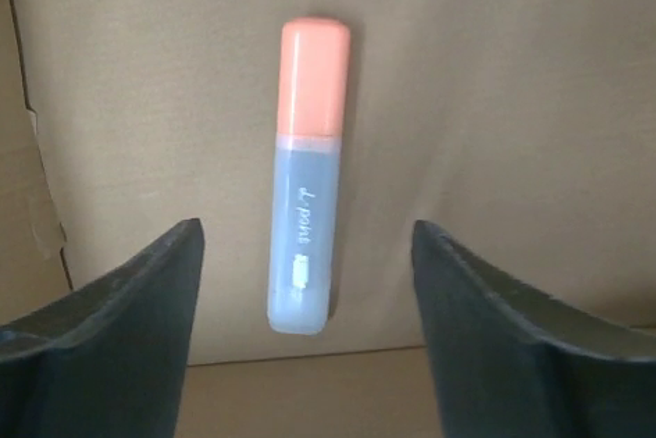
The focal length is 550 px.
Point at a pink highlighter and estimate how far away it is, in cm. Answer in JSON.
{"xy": [314, 50], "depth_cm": 18.7}
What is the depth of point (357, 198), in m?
0.21
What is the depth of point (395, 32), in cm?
20.1
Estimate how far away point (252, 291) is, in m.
0.23
